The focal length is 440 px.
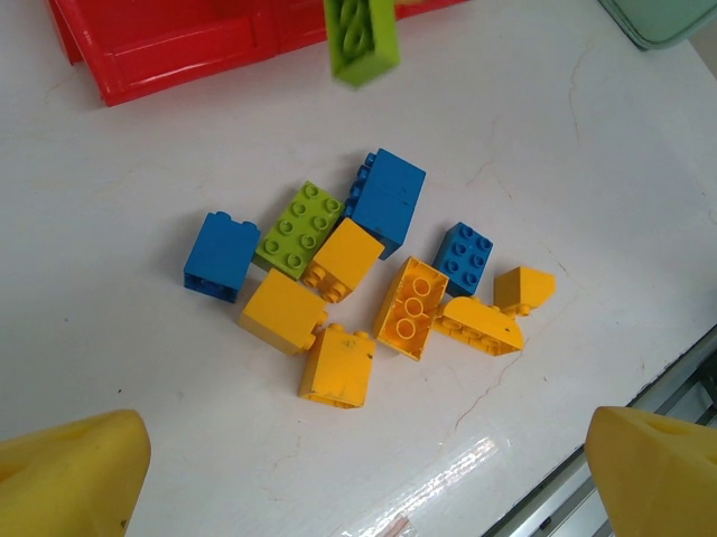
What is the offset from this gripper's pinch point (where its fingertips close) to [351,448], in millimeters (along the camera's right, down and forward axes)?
(-6, 74, 172)

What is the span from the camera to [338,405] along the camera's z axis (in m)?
0.266

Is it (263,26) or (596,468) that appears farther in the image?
(263,26)

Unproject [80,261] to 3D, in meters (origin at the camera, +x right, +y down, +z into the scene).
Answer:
(-0.158, -0.004, 0.247)

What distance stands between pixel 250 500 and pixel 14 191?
218 mm

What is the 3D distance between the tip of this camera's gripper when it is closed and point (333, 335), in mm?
159

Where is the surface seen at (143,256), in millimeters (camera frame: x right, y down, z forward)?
(-128, -7, 260)

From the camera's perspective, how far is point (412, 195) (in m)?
0.305

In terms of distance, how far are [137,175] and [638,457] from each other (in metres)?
0.288

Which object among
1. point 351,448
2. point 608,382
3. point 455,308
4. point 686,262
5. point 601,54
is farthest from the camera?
point 601,54

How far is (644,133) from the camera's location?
0.483 m

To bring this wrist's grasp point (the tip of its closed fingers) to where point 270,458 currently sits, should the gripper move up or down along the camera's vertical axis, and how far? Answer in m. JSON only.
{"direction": "down", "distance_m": 0.073}

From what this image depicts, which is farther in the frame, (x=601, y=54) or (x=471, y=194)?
(x=601, y=54)

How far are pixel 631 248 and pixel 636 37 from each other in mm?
300

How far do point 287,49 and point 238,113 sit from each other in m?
0.058

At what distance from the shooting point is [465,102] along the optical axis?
39.9cm

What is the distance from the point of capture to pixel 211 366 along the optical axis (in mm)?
253

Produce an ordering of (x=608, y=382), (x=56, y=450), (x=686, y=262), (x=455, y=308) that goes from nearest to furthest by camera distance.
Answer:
(x=56, y=450) → (x=455, y=308) → (x=608, y=382) → (x=686, y=262)

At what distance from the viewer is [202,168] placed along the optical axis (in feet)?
0.954

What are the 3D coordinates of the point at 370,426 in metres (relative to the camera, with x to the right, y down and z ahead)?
(0.007, 0.099, 0.274)

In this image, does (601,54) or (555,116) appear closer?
(555,116)

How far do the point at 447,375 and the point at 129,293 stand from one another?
0.208 m

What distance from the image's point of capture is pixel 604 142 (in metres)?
0.452

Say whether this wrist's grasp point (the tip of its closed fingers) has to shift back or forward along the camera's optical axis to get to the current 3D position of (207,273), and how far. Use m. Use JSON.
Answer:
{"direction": "forward", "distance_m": 0.145}

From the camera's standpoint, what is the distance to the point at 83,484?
0.075 meters

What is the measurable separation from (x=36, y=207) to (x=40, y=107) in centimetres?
6.7

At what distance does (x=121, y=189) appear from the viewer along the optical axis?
26.8 centimetres
